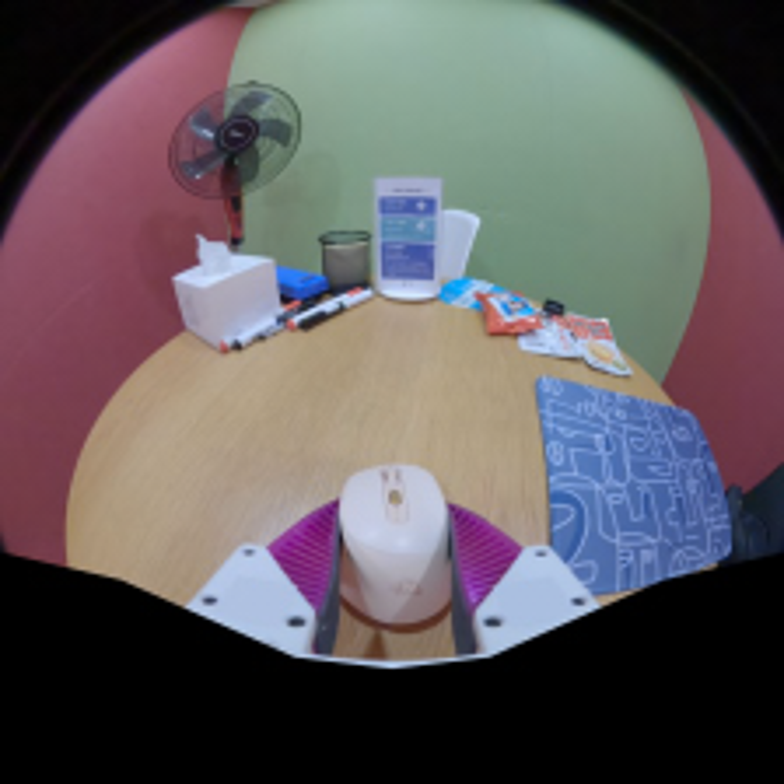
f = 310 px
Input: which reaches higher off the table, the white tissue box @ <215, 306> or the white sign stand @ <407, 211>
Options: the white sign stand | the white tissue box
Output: the white sign stand
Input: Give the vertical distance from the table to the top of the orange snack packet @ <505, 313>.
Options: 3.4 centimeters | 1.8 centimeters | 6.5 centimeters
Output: 3.4 centimeters
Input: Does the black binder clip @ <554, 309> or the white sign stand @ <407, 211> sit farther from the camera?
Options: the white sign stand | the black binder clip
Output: the black binder clip
